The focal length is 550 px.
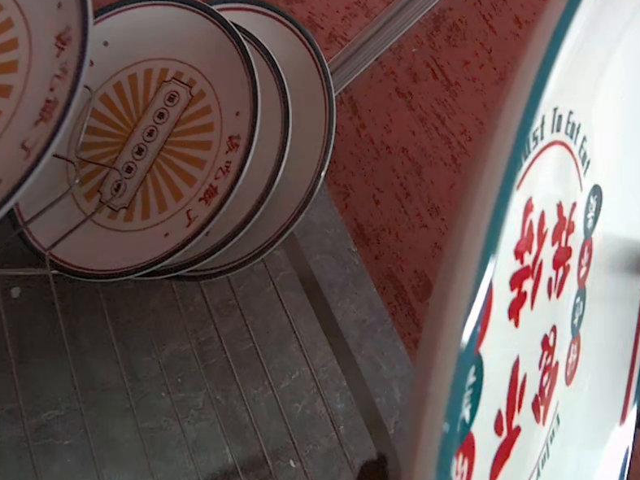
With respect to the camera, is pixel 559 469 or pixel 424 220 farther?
pixel 424 220

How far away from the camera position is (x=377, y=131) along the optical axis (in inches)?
32.77

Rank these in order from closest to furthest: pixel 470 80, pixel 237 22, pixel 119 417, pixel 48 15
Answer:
1. pixel 48 15
2. pixel 119 417
3. pixel 237 22
4. pixel 470 80

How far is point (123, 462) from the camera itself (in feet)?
1.212

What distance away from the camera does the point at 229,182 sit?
33.5 cm

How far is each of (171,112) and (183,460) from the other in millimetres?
215

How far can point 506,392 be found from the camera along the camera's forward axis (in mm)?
137

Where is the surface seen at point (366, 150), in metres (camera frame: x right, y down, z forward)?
(0.075, -0.132, 0.843)

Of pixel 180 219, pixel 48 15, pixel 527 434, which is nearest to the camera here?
pixel 527 434

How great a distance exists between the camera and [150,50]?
38.5 cm

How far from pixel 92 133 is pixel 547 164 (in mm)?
331

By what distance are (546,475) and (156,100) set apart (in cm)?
31.2

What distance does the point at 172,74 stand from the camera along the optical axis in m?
0.377

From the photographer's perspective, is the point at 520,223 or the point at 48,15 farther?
the point at 48,15

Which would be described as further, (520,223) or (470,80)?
(470,80)

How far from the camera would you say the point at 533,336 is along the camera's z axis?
14.7cm

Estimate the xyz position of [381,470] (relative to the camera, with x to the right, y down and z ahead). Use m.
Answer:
(0.011, 0.034, 0.093)

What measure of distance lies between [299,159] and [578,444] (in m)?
0.240

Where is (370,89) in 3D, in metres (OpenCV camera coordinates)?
(0.081, -0.222, 0.842)

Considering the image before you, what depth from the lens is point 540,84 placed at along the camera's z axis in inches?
3.01

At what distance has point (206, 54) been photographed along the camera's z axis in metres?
0.367

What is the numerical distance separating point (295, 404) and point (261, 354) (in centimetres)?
5.1

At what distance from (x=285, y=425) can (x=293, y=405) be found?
23mm
